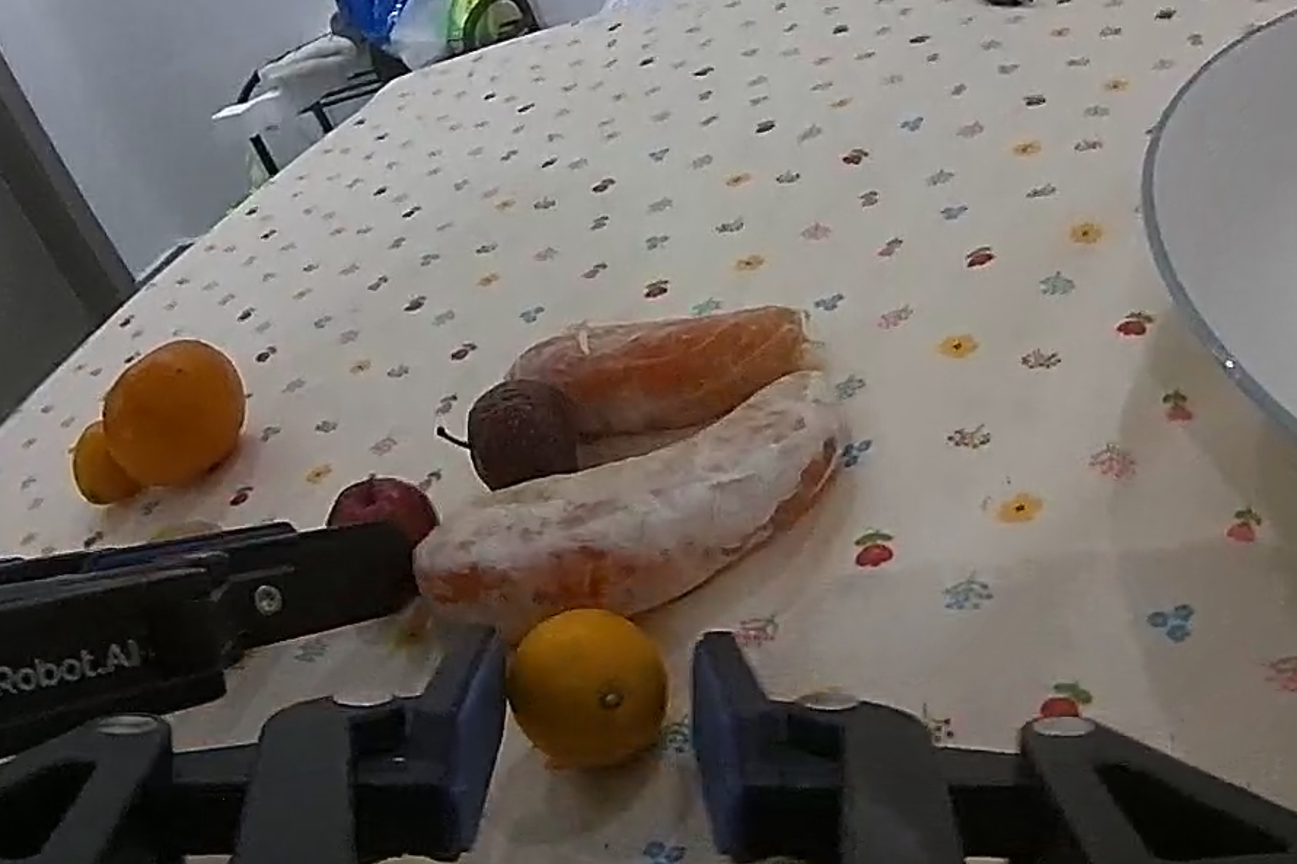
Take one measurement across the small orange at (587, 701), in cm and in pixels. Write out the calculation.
Real size ≈ 2.6 cm
Edge pixels: (587, 608), (587, 771)
Size in the image = 771 − 608 = 163 px
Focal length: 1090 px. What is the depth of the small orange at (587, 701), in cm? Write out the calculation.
Depth = focal length × real size ÷ size in the image = 1090 × 2.6 ÷ 163 = 17.4 cm
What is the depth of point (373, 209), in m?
0.432
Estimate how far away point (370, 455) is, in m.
0.277
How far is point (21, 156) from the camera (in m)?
2.437
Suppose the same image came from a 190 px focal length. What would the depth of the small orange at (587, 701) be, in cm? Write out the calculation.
Depth = focal length × real size ÷ size in the image = 190 × 2.6 ÷ 163 = 3.0 cm
